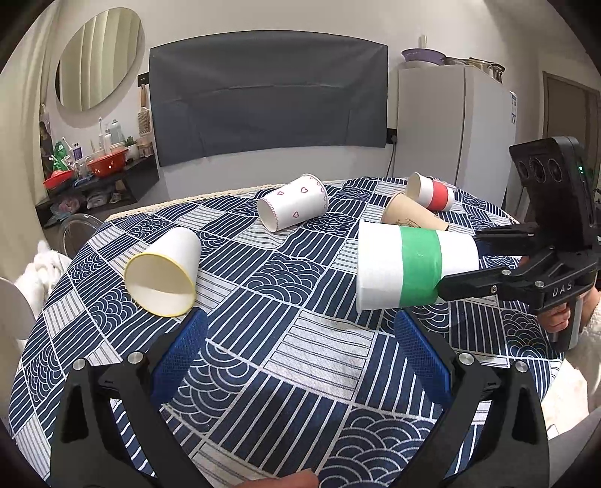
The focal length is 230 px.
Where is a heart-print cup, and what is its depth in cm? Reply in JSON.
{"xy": [301, 200], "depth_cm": 32.5}
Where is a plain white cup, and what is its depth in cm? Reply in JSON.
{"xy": [159, 277], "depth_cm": 19.3}
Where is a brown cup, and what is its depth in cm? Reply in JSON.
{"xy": [401, 210], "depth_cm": 28.5}
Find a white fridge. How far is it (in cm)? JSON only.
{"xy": [455, 129], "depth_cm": 70.1}
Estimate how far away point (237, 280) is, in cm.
25.0
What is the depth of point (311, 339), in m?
0.185
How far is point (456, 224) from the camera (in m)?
0.371
